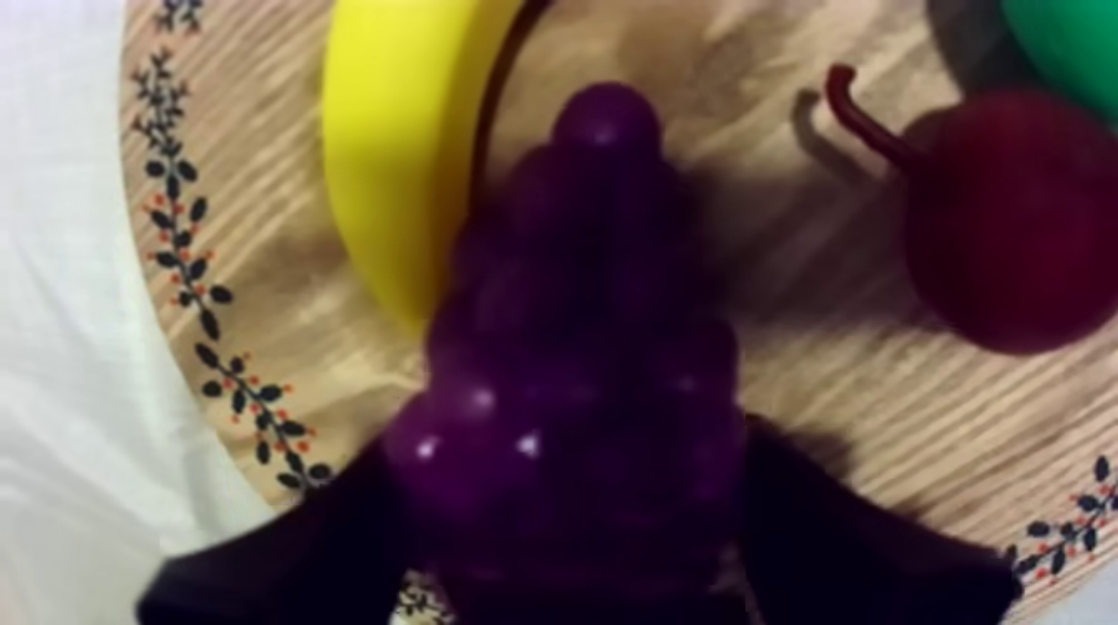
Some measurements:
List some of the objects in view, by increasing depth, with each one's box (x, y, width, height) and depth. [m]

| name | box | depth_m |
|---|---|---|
| yellow banana | [323, 0, 199, 336] | 0.104 |
| round wooden plate | [121, 0, 997, 618] | 0.162 |

